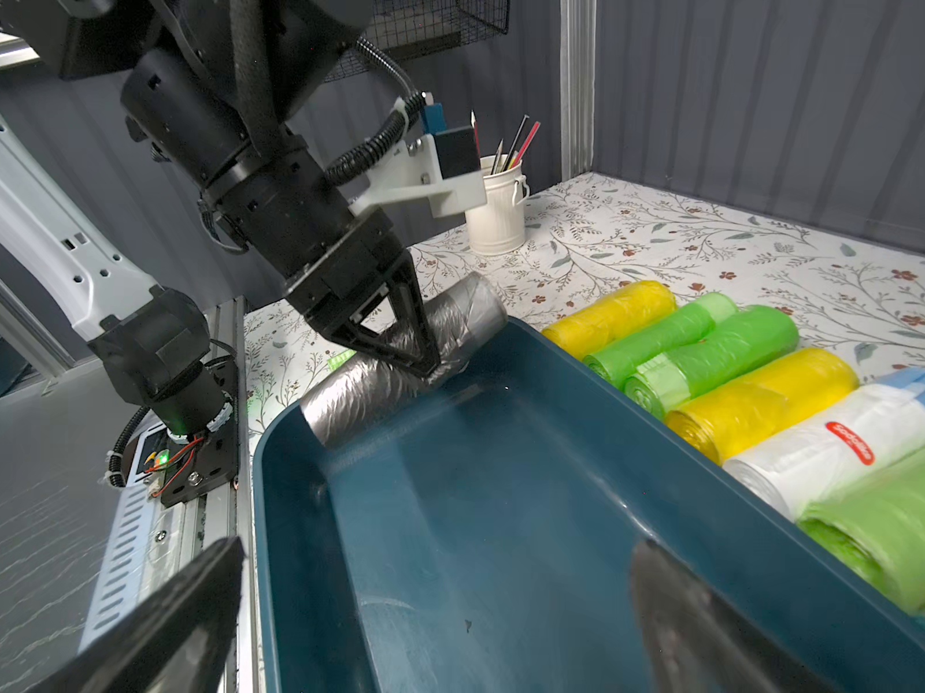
> If the camera had to dodge the bright green roll located at (755, 335), which way should it dodge, right or left?
left
> To line up the gripper with the bright green roll located at (755, 335), which way, left or right, should the bright green roll located at (755, 335) be moved in the camera's view?
left
